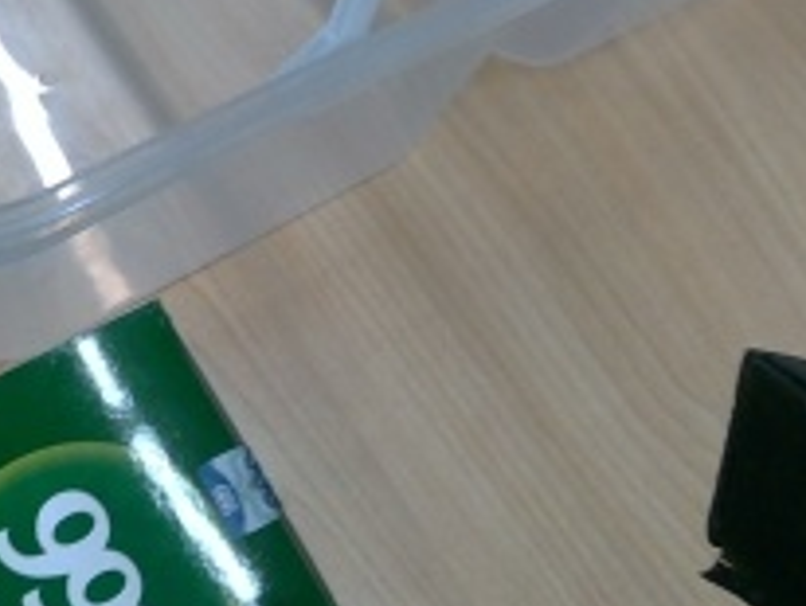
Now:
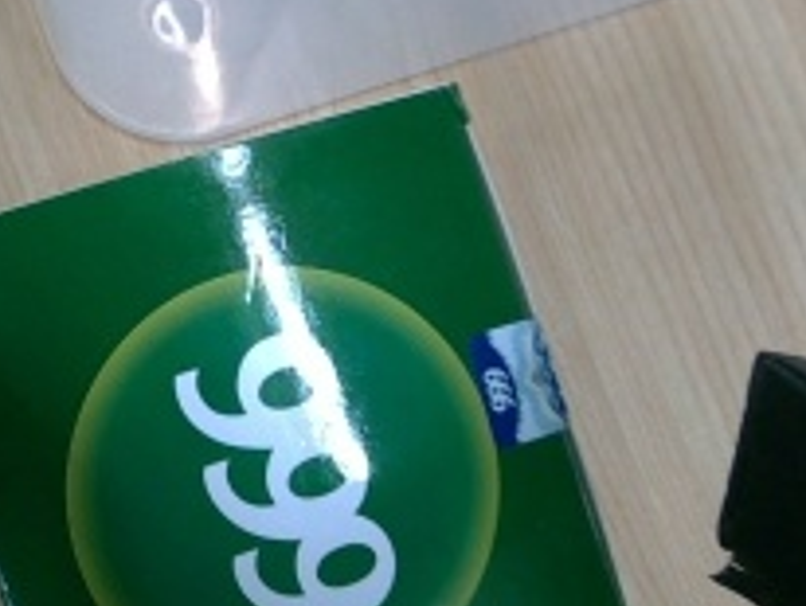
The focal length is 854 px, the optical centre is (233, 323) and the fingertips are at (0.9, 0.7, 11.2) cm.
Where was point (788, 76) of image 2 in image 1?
[478, 216]
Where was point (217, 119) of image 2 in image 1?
[38, 339]
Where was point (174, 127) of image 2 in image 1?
[4, 352]
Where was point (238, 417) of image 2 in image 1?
[41, 555]
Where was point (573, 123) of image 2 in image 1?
[321, 283]
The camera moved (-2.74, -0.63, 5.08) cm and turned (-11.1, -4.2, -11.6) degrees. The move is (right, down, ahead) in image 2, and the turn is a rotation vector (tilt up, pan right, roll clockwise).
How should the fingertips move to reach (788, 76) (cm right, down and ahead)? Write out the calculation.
In image 1: (478, 216)
Lens distortion: small
With the camera's turn undone = (478, 216) rotated by (11.1, 4.2, 11.6) degrees = (593, 100)
Parallax in x = 593 - 788 = -195 px
Pixels from centre = 593 - 233 = 360 px
Depth = (focal length × move right - pixels from centre × move ahead) / parallax = (854 × (-2.74) - 360 × 5.08) / (-195) = (-2339.96 - 1828.8) / (-195) = -4168.76 / (-195) = 21.4 cm
Right of the camera ≈ 14.1 cm
Down from the camera ≈ -6.3 cm
From the fingertips = (right, down, depth) - fingertips = (14.1, -6.3, 21.4) - (0.9, 0.7, 11.2) = (13.2, -7.0, 10.2) cm
Between the fingers? no
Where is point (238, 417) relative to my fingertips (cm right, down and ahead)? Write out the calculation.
In image 1: (41, 555)
Lens distortion: small
With the camera's turn undone = (41, 555) rotated by (11.1, 4.2, 11.6) degrees = (86, 348)
Parallax in x = 86 - 238 = -152 px
Pixels from centre = 86 - 233 = -147 px
Depth = (focal length × move right - pixels from centre × move ahead) / parallax = (854 × (-2.74) - (-147) × 5.08) / (-152) = (-2339.96 - (-746.76)) / (-152) = -1593.2 / (-152) = 10.5 cm
Right of the camera = (x - centre x) × depth / focal length = (238 - 233) × 10.5 / 854 = 0.1 cm
Down from the camera = (y - centre y) × depth / focal length = (417 - 323) × 10.5 / 854 = 1.2 cm
From the fingertips = (right, down, depth) - fingertips = (0.1, 1.2, 10.5) - (0.9, 0.7, 11.2) = (-0.8, 0.5, -0.7) cm
Between the fingers? yes
